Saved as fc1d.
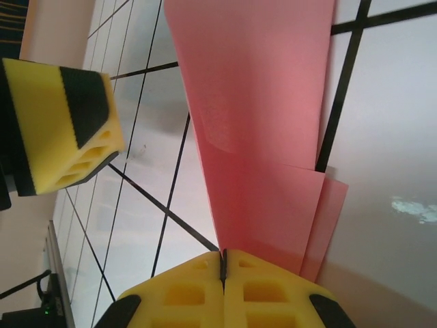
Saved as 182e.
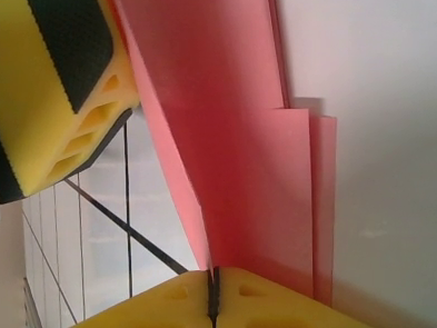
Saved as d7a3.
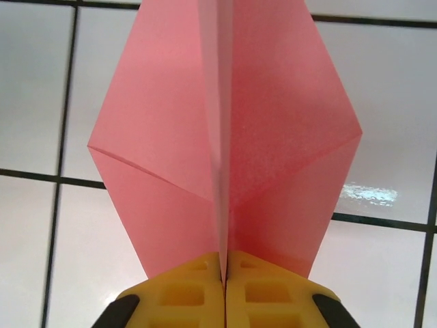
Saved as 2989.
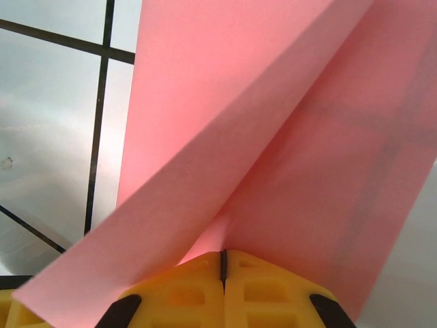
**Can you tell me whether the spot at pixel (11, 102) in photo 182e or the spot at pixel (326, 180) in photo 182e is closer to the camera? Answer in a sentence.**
Of the spot at pixel (11, 102) in photo 182e and the spot at pixel (326, 180) in photo 182e, the camera is closer to the spot at pixel (326, 180) in photo 182e.

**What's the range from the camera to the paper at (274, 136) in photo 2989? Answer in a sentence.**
The estimated depth of the paper at (274, 136) in photo 2989 from the camera is 79 mm.

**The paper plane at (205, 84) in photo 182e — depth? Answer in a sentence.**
By my estimate, the paper plane at (205, 84) in photo 182e is 95 mm from the camera.

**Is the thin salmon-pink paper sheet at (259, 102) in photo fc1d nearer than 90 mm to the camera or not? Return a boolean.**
false

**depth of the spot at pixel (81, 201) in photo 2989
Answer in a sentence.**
Seen from the camera, the spot at pixel (81, 201) in photo 2989 lies at a depth of 124 mm.

